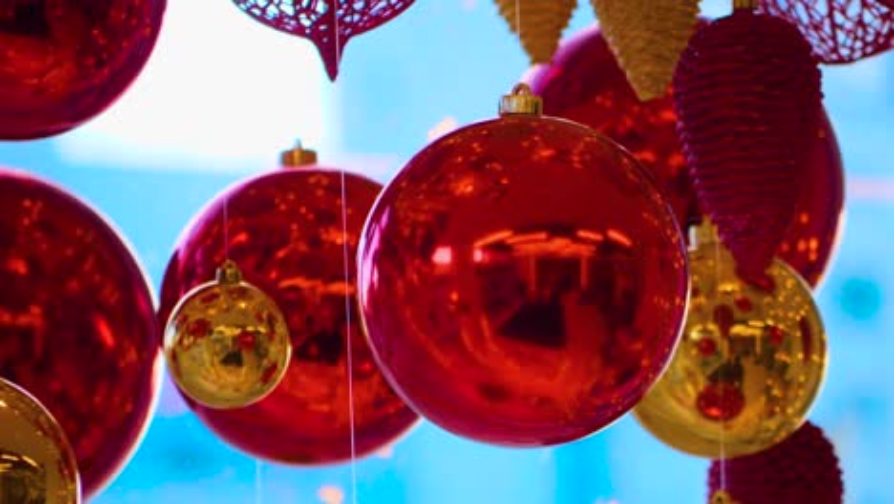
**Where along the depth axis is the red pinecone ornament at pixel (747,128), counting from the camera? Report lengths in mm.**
1387

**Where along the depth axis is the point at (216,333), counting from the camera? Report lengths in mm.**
1521

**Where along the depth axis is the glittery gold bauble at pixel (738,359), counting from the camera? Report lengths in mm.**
1532

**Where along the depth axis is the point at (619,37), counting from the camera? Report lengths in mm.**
1454

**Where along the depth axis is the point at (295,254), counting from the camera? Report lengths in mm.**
1597

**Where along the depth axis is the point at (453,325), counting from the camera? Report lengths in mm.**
1127

